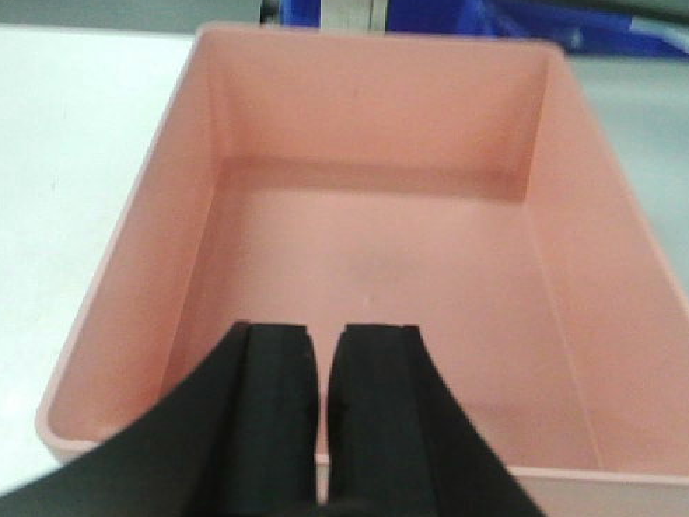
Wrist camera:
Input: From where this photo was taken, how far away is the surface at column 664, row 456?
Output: Roughly 11.3 inches.
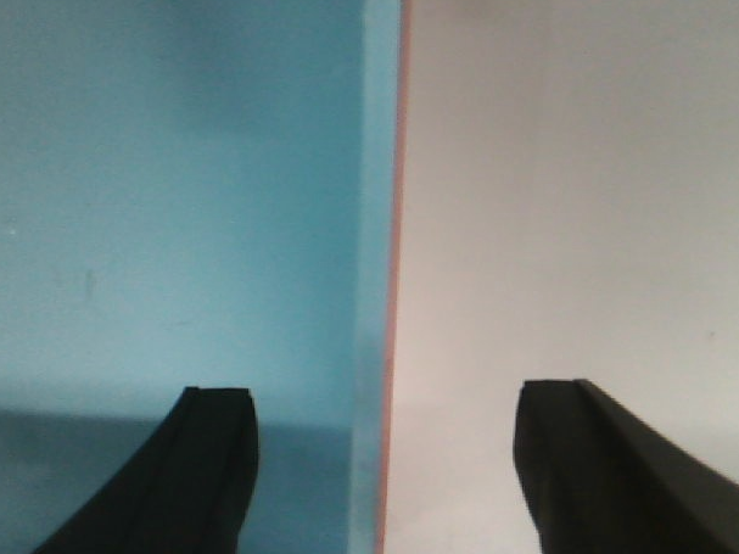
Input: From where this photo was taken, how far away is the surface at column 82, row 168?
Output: Roughly 7.7 inches.
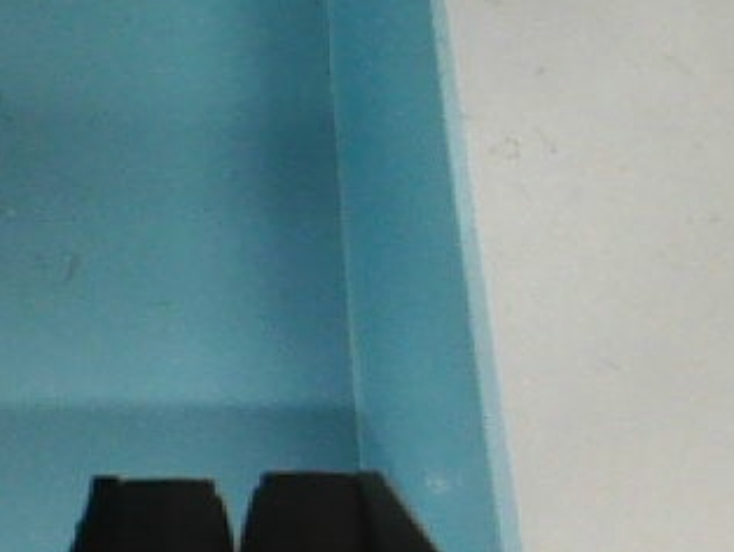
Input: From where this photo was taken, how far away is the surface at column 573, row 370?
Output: Roughly 14.6 inches.
